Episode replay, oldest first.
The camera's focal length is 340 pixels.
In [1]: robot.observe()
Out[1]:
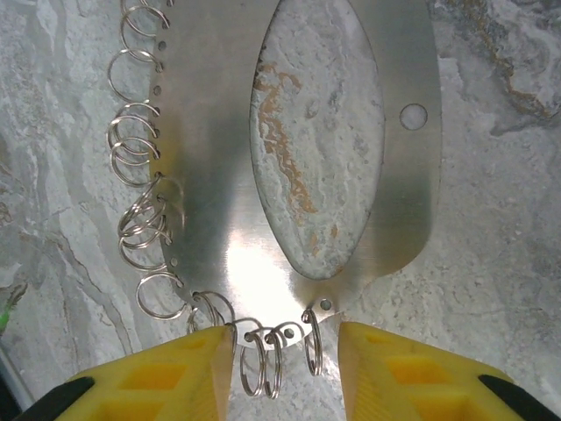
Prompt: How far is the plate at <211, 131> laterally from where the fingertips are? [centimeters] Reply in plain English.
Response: Approximately 3.1 cm to the left.

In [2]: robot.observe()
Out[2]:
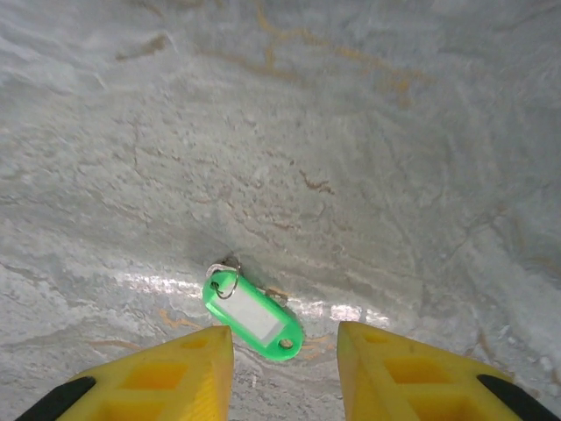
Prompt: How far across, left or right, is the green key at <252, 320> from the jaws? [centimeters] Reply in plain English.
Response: My estimate is 1.3 cm to the left.

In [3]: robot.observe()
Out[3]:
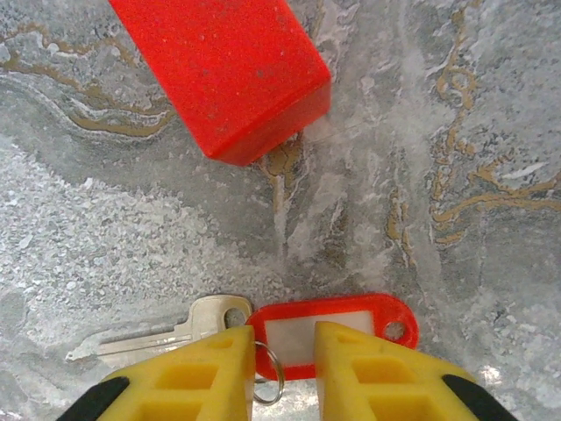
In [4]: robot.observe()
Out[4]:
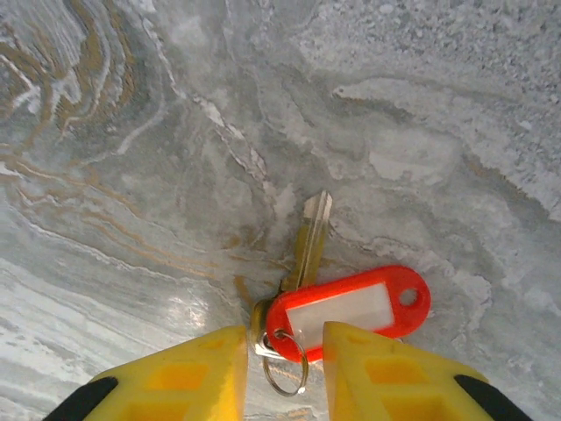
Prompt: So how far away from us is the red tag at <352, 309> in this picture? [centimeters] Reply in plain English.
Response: Somewhere near 9.9 cm.

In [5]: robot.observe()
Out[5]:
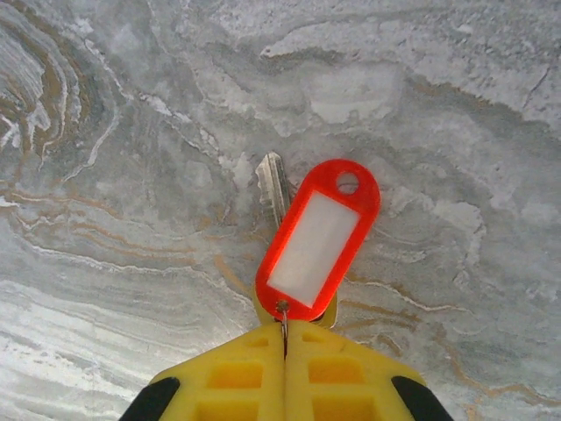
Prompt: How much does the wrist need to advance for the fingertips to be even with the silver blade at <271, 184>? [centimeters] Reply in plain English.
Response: About 2.2 cm.

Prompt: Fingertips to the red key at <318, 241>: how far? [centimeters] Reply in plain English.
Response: About 2.9 cm from the red key at <318, 241>.

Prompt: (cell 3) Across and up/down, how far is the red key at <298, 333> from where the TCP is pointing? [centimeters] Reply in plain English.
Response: Go 0.4 cm to the right and 0.1 cm up.

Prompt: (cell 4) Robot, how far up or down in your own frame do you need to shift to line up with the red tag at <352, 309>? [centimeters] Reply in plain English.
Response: Nudge it 0.4 cm up.

